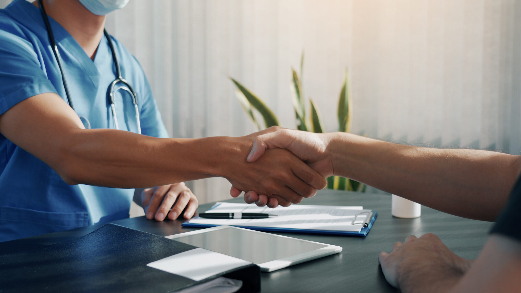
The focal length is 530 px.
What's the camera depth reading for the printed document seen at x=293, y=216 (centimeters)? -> 90.7 centimeters.
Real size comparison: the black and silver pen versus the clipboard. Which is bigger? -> The clipboard.
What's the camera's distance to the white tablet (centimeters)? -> 73.5 centimeters.
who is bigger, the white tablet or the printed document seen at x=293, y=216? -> The printed document.
